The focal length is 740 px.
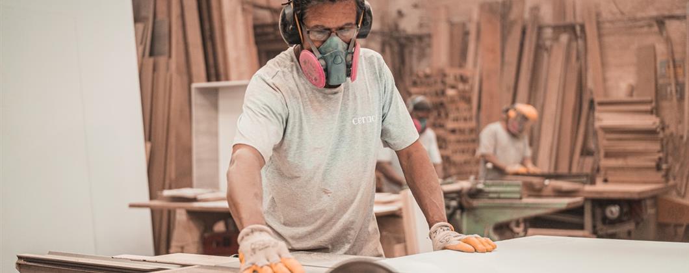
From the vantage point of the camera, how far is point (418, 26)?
32.2 ft

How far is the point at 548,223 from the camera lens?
593cm

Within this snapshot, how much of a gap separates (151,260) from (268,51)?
4960 mm

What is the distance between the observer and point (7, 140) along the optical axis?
11.4 ft

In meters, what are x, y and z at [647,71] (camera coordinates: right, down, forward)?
(3.36, -0.72, 8.15)

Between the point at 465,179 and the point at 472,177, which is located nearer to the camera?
the point at 472,177

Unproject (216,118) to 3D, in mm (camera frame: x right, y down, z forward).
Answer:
(-961, -134, 5508)

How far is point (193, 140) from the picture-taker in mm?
5375

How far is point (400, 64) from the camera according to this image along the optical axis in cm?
975

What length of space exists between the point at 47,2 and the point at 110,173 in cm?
100

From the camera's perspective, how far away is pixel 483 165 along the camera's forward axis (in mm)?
7152

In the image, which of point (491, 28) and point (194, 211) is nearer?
point (194, 211)

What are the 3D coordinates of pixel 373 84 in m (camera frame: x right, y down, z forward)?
(0.08, -0.15, 2.12)

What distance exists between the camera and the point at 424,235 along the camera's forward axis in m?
3.35

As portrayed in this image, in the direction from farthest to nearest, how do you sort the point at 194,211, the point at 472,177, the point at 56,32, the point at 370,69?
the point at 472,177, the point at 194,211, the point at 56,32, the point at 370,69

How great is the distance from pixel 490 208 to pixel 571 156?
3.67 metres

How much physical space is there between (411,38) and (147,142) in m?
5.09

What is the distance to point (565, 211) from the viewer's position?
5.85m

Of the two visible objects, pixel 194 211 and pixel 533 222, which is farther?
pixel 533 222

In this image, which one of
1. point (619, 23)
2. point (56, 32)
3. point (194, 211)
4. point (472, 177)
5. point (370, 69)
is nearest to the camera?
point (370, 69)

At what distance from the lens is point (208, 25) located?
6074mm

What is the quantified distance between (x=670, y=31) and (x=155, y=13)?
18.3ft

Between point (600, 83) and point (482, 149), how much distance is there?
2272 mm
